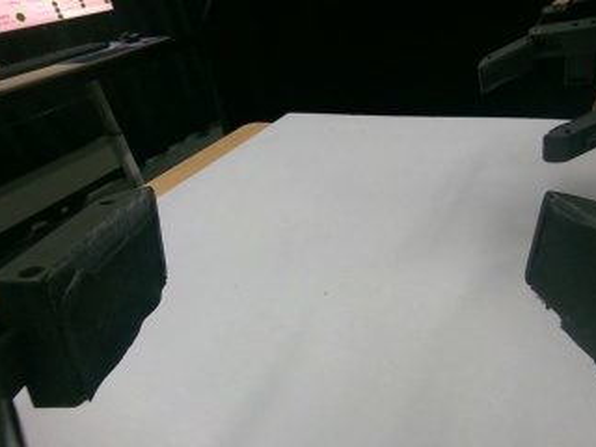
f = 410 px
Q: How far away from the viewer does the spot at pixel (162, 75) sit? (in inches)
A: I'd estimate 93.5 inches.
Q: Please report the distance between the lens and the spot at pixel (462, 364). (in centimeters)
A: Roughly 23.7 centimeters.
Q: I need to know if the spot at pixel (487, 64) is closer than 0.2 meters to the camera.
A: no
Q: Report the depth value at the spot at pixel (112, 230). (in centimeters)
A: 7.8 centimeters.
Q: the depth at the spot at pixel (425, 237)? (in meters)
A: Somewhere near 0.346 meters.
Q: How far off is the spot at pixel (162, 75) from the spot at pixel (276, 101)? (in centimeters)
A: Approximately 110.9 centimeters.
